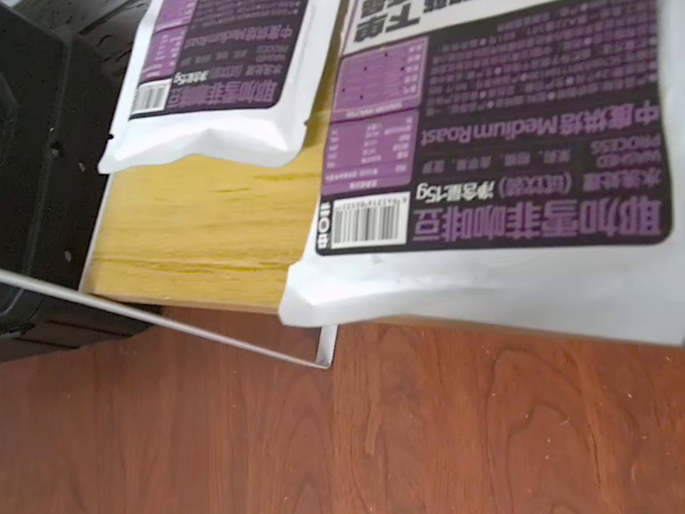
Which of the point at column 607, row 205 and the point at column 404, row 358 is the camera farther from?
Farther: the point at column 404, row 358

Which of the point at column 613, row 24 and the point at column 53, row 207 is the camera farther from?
Farther: the point at column 53, row 207

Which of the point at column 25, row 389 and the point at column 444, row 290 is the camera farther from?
Farther: the point at column 25, row 389

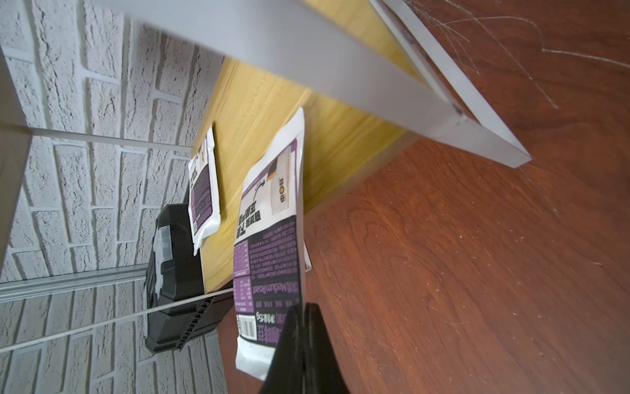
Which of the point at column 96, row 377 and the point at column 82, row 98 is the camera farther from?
Farther: the point at column 96, row 377

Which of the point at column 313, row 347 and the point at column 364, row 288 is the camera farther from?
Farther: the point at column 364, row 288

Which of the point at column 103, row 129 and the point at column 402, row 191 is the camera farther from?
Farther: the point at column 103, row 129

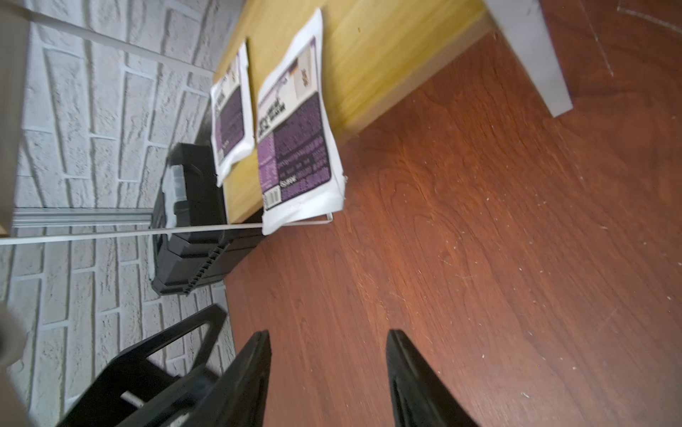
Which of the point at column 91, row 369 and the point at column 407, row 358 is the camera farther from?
Farther: the point at column 91, row 369

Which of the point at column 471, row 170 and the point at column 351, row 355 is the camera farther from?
Farther: the point at column 351, row 355

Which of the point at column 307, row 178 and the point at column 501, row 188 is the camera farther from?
Farther: the point at column 501, row 188

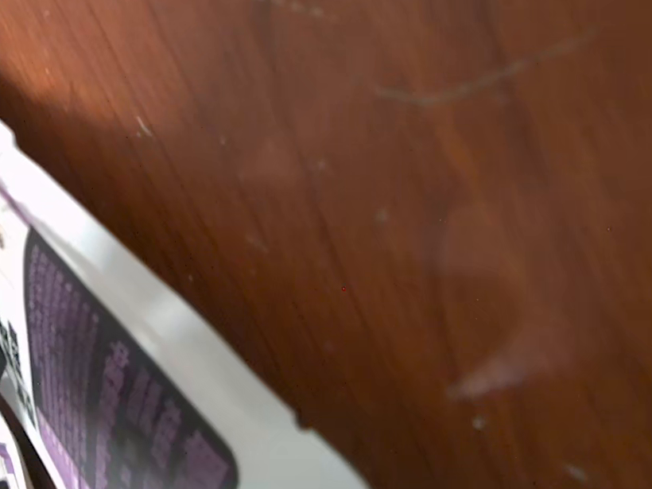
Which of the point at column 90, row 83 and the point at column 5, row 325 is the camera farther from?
Farther: the point at column 5, row 325

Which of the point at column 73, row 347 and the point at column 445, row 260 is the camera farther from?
Farther: the point at column 73, row 347

